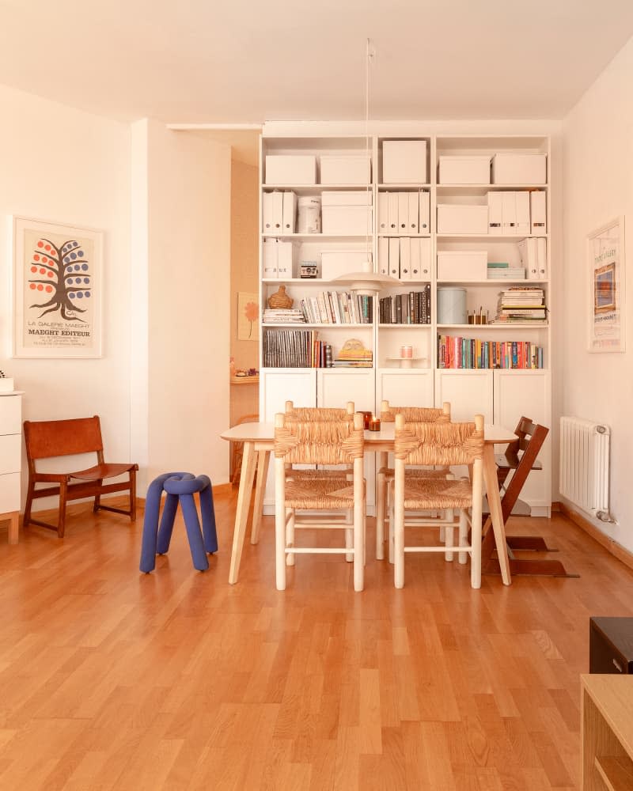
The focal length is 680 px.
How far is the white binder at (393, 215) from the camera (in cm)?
519.5
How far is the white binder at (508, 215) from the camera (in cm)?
516.8
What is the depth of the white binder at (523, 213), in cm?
516.4
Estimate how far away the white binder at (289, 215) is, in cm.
519.9
